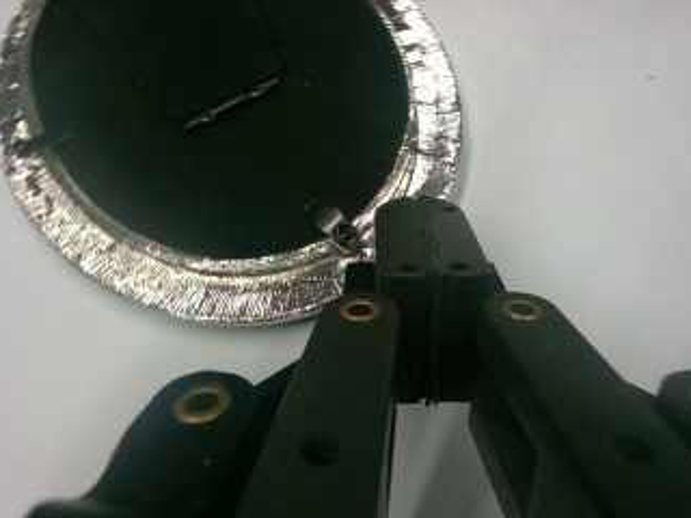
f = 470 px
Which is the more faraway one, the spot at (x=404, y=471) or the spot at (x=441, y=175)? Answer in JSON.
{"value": "spot at (x=441, y=175)"}
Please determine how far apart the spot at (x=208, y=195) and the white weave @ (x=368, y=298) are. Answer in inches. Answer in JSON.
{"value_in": null}
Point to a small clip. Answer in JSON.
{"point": [340, 229]}
